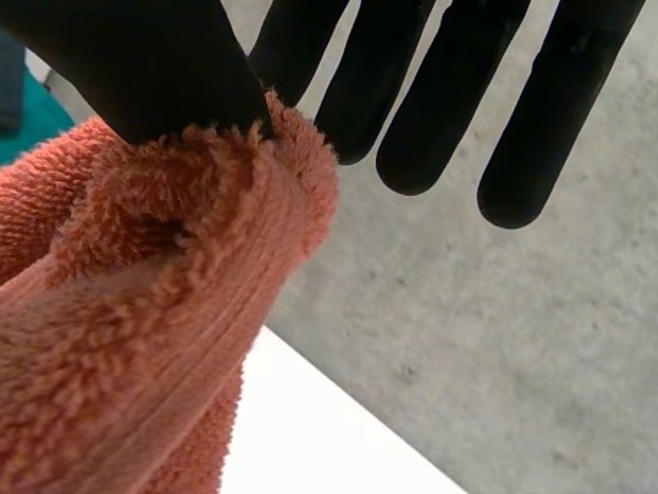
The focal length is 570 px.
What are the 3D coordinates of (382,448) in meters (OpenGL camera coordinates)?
(0.065, -0.242, -0.699)

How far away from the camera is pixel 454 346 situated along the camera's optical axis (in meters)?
0.733

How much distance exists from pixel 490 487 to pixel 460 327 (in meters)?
0.199

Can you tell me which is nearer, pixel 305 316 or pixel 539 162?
pixel 539 162

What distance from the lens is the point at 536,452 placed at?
0.699m

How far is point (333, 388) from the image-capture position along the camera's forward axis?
0.772 metres

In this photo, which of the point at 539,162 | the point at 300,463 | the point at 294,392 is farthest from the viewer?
the point at 294,392

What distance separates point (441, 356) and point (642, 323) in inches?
9.46

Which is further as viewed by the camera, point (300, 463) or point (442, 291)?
point (442, 291)

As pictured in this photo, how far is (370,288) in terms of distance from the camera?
0.773 m

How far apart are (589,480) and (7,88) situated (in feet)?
2.600

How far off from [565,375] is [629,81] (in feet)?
1.179

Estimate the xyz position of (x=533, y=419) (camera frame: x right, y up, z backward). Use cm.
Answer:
(24.9, -21.0, -70.0)

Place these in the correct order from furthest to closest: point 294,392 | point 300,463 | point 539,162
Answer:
point 294,392, point 300,463, point 539,162

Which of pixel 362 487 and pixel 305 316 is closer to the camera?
pixel 362 487

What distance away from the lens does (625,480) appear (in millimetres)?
664

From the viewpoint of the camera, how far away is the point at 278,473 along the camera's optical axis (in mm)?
534

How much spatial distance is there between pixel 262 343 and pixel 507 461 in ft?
1.121

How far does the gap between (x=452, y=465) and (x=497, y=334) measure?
178 millimetres

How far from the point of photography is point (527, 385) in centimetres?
70.2

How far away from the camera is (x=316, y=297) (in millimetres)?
802

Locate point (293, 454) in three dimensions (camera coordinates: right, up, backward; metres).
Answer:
(-0.035, -0.204, -0.574)

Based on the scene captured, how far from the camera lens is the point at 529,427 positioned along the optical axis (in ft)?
2.302
